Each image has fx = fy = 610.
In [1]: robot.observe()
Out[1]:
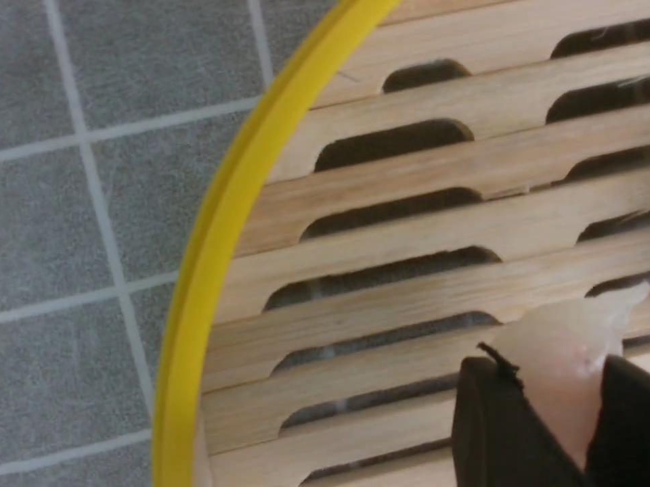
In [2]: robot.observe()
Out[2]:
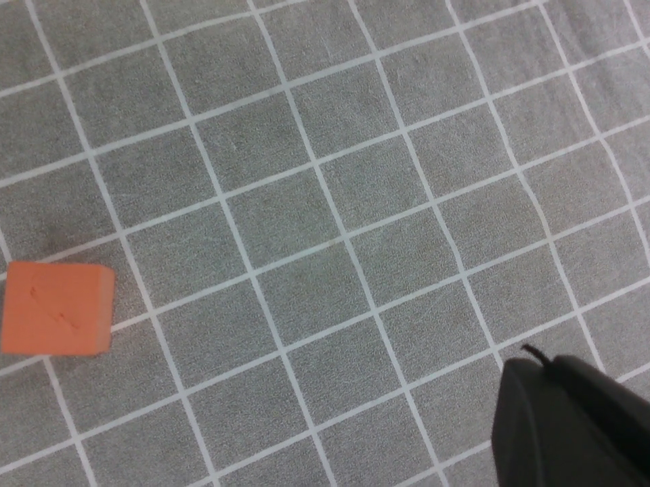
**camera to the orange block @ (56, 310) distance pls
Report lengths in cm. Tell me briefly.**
Close to 23.2 centimeters.

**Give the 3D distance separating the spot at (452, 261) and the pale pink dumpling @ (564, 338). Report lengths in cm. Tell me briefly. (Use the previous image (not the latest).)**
Estimated: 3.7 centimeters.

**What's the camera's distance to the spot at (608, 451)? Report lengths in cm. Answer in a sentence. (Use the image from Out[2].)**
I'd say 8.9 centimeters.

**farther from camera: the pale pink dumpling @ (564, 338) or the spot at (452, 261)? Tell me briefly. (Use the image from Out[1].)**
The spot at (452, 261), by depth.

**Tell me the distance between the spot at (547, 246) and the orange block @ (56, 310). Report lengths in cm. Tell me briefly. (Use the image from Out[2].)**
roughly 23.0 centimeters

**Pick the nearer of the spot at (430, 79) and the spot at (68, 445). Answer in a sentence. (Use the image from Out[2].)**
That would be the spot at (68, 445).

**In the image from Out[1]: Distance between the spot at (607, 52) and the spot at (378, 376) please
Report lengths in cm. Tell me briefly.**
Somewhere around 9.4 centimeters.

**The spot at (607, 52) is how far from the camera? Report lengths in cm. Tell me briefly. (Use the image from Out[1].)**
Around 14.8 centimeters.

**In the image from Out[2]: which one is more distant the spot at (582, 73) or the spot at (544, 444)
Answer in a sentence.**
The spot at (582, 73) is the more distant one.

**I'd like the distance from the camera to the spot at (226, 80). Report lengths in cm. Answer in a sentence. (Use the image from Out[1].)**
It's 15.2 centimeters away.

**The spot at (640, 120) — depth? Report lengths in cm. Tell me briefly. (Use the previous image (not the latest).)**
15.1 centimeters.

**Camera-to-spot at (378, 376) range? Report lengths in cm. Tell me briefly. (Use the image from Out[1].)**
Looks like 15.0 centimeters.

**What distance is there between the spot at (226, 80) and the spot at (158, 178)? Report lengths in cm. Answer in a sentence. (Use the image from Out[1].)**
That's roughly 3.0 centimeters.

